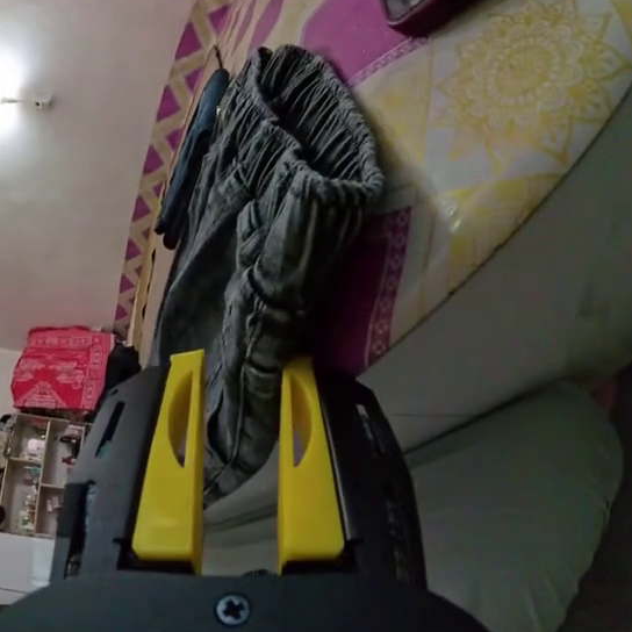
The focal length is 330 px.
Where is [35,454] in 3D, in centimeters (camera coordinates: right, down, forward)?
(-242.1, 118.5, 200.4)

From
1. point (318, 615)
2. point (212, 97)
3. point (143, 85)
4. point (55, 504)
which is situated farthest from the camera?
point (55, 504)

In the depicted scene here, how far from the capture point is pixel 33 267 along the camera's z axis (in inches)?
78.34

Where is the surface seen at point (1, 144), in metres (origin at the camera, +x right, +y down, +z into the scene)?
(-1.804, -1.144, 1.252)

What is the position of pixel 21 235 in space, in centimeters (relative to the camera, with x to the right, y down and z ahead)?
(-210.2, -67.9, 175.2)

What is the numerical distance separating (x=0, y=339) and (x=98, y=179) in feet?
7.384

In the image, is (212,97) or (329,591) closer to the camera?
(329,591)

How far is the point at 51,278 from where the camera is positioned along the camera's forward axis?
84.18 inches

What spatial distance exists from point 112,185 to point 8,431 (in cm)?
227.3

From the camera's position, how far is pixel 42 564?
51.05 inches

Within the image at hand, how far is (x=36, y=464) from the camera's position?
1.946 metres

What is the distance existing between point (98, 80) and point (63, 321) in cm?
222.6

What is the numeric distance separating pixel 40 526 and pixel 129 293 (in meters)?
2.184

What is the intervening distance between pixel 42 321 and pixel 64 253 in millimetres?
938

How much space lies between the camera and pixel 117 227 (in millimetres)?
2038

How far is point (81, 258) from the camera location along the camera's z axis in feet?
6.938

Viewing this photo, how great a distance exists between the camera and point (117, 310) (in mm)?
2636

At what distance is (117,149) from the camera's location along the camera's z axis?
1.623m

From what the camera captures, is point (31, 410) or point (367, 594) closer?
point (367, 594)

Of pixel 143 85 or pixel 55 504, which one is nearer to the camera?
pixel 143 85

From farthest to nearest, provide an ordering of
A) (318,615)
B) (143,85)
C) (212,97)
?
(143,85) → (212,97) → (318,615)

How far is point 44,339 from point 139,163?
6.622ft

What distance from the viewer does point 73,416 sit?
89.61 inches
